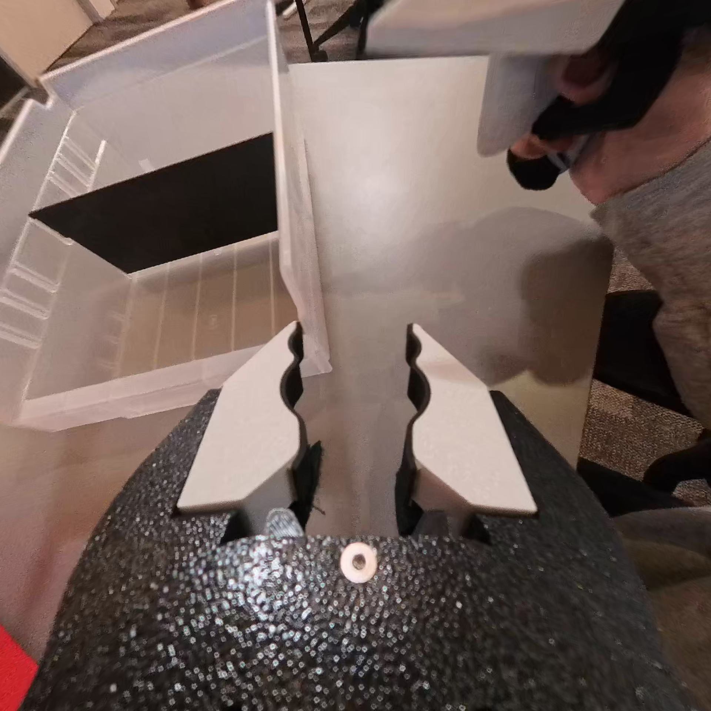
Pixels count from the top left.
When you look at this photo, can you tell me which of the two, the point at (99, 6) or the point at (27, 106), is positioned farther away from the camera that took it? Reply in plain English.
Out of the point at (99, 6) and the point at (27, 106), the one further from the camera is the point at (99, 6).
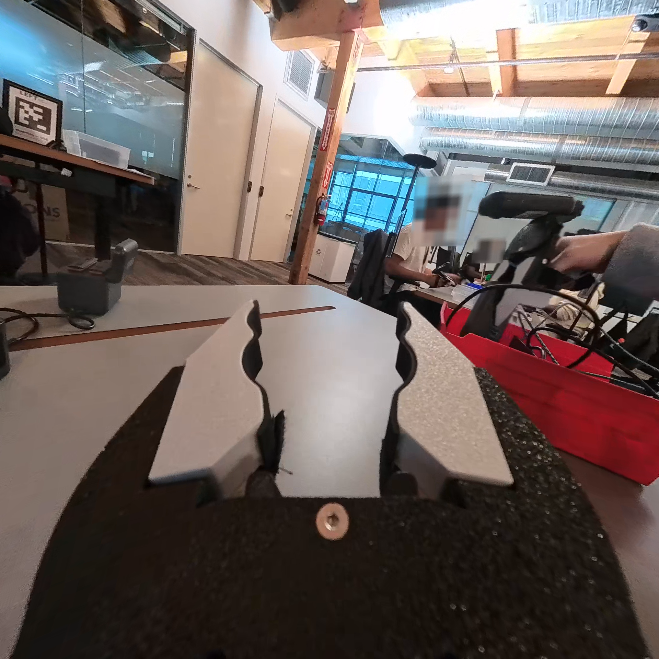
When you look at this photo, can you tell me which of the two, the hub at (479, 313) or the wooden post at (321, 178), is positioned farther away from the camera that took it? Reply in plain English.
Out of the hub at (479, 313) and the wooden post at (321, 178), the one further from the camera is the wooden post.
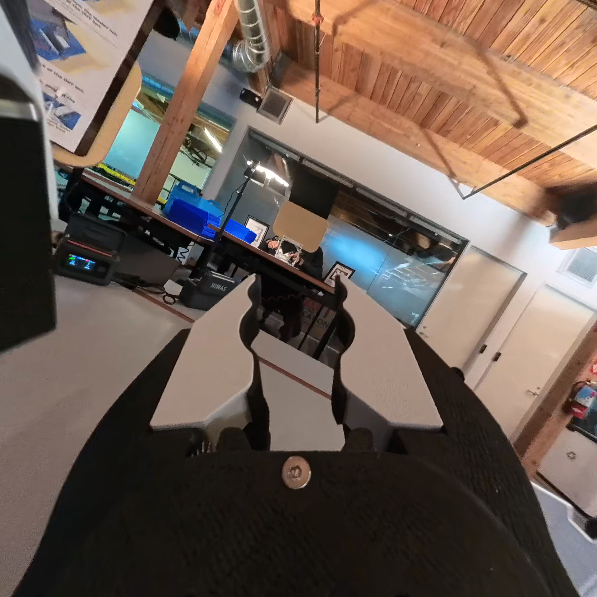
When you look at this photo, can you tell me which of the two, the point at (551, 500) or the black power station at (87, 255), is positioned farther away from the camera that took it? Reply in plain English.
Out of the point at (551, 500) and the black power station at (87, 255), the one further from the camera is the black power station at (87, 255).
